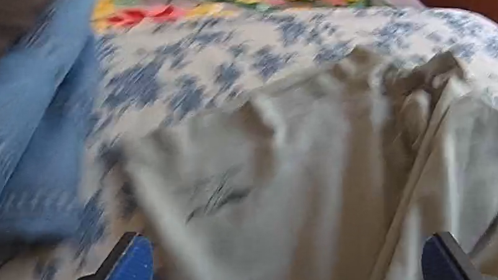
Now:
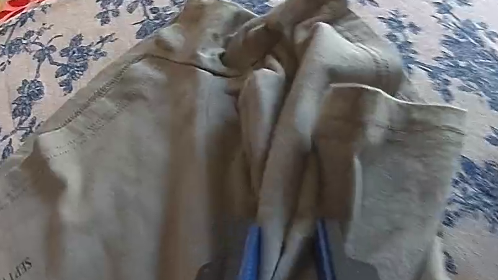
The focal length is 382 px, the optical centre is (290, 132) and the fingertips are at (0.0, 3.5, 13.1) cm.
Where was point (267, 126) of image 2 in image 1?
[422, 122]
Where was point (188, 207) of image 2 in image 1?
[368, 157]
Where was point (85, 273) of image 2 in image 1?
[290, 182]
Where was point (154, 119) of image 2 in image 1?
[339, 108]
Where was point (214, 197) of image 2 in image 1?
[383, 155]
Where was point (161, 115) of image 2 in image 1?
[344, 107]
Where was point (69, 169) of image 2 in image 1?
[276, 122]
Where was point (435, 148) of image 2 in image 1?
out of view
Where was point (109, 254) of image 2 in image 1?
[309, 175]
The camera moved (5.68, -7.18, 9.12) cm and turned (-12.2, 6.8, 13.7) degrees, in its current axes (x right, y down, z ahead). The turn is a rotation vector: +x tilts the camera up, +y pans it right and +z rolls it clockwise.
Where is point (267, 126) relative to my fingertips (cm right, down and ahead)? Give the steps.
Match in image 1: (422, 122)
Lens distortion: small
With the camera's turn undone = (422, 122) rotated by (12.2, -6.8, -13.7) degrees = (361, 15)
Shift in y = 15 - 126 = -111 px
Pixels from centre = 15 - 132 = -117 px
Depth = (focal length · move down - pixels from centre · move ahead) / shift = (382 · (-7.18) - (-117) · 9.12) / (-111) = (-2742.76 - (-1067.04)) / (-111) = -1675.72 / (-111) = 15.1 cm
Right of the camera = (x - centre x) · depth / focal length = (267 - 290) · 15.1 / 382 = -0.9 cm
Down from the camera = (y - centre y) · depth / focal length = (126 - 132) · 15.1 / 382 = -0.2 cm
Offset = (right, down, depth) - fingertips = (-0.9, -0.2, 15.1) - (0.0, 3.5, 13.1) = (-0.9, -3.7, 2.0) cm
If I closed now, would that point be between the fingertips? no
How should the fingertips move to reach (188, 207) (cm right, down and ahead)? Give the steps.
Match in image 1: (368, 157)
Lens distortion: small
With the camera's turn undone = (368, 157) rotated by (12.2, -6.8, -13.7) degrees = (317, 62)
Shift in y = 62 - 207 = -145 px
Pixels from centre = 62 - 132 = -70 px
Depth = (focal length · move down - pixels from centre · move ahead) / shift = (382 · (-7.18) - (-70) · 9.12) / (-145) = (-2742.76 - (-638.4)) / (-145) = -2104.36 / (-145) = 14.5 cm
Right of the camera = (x - centre x) · depth / focal length = (188 - 290) · 14.5 / 382 = -3.9 cm
Down from the camera = (y - centre y) · depth / focal length = (207 - 132) · 14.5 / 382 = 2.8 cm
Offset = (right, down, depth) - fingertips = (-3.9, 2.8, 14.5) - (0.0, 3.5, 13.1) = (-3.9, -0.7, 1.4) cm
If I closed now, would that point be between the fingertips? no
